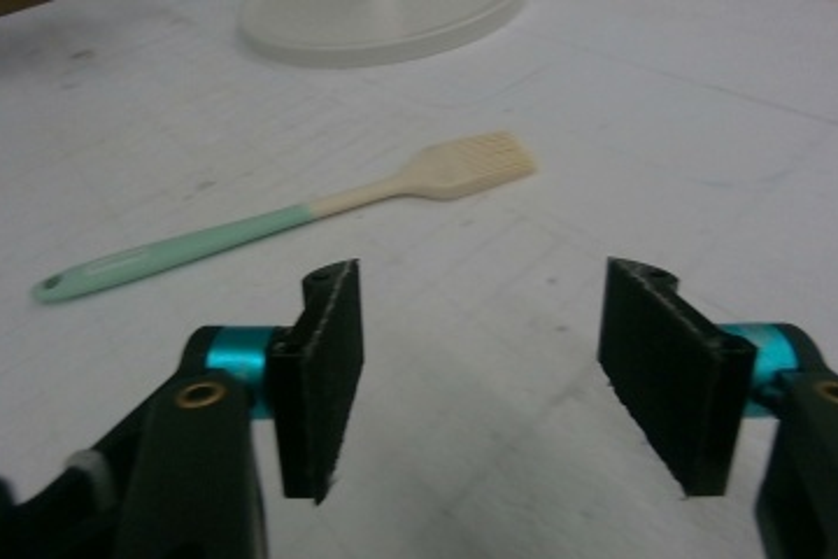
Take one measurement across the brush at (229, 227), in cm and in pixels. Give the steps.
Actual size ≈ 19.5 cm
Edge pixels: (52, 275), (525, 150)
Size in pixels = √((525 − 52)² + (275 − 150)²) = 489 px
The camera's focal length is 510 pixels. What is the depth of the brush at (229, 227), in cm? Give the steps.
Distance = focal length × actual size ÷ size in pixels = 510 × 19.5 ÷ 489 = 20.3 cm
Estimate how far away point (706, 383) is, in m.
0.069
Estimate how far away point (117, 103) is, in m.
0.308
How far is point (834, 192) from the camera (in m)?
0.182
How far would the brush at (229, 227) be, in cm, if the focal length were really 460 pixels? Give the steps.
Distance = focal length × actual size ÷ size in pixels = 460 × 19.5 ÷ 489 = 18.3 cm
